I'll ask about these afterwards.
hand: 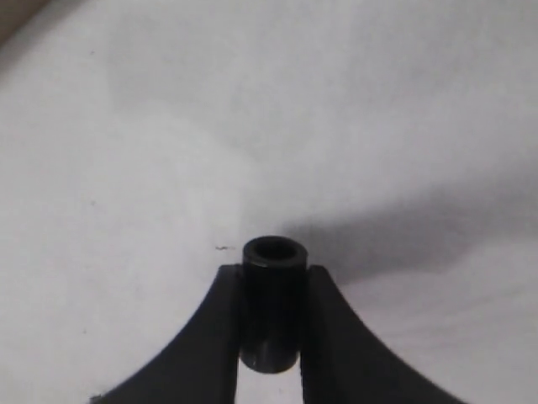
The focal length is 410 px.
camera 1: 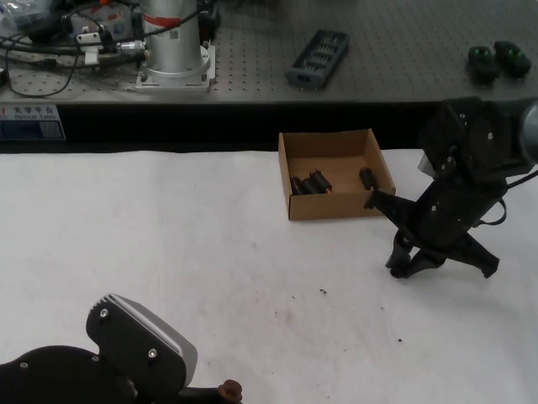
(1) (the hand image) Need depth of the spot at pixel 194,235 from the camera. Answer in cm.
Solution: 14.0
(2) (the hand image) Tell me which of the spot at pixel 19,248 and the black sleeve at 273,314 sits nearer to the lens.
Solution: black sleeve at 273,314
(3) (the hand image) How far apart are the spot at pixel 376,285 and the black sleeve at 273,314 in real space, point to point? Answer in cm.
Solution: 3.7
